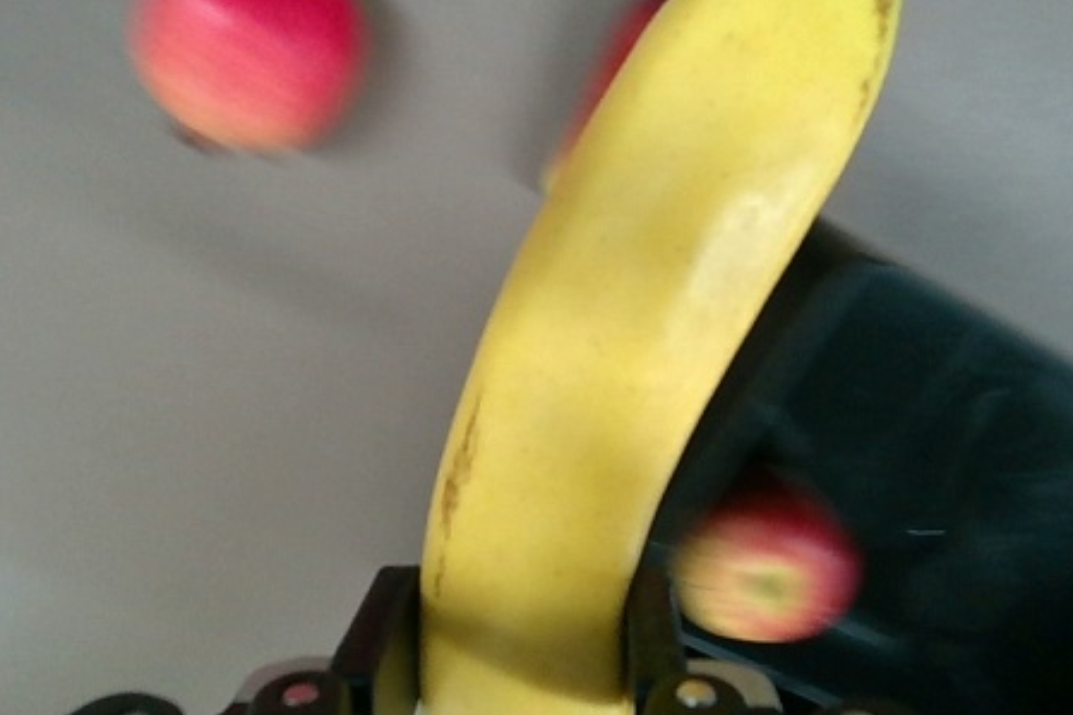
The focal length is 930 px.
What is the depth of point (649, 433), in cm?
13.9
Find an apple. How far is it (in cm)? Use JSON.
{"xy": [248, 37], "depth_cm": 30.8}
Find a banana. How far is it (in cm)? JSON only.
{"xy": [711, 152], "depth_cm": 13.0}
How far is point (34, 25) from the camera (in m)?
0.369
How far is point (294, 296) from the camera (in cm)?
41.2
